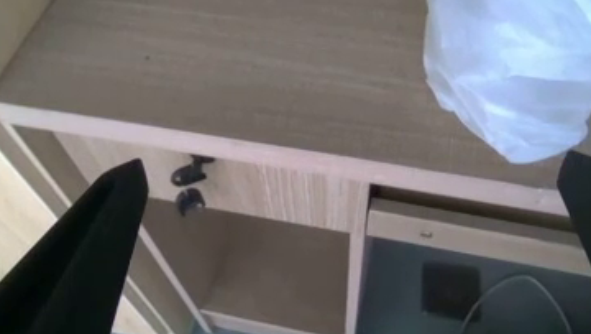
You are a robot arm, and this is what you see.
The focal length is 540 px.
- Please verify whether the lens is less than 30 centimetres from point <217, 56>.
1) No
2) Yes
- 1) No
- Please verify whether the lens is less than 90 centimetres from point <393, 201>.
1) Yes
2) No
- 1) Yes
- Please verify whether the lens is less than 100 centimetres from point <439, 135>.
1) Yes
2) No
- 1) Yes
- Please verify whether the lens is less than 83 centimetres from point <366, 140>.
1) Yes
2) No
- 1) Yes
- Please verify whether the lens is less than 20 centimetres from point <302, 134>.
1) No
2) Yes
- 1) No
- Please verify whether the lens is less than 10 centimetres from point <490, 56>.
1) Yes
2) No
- 2) No
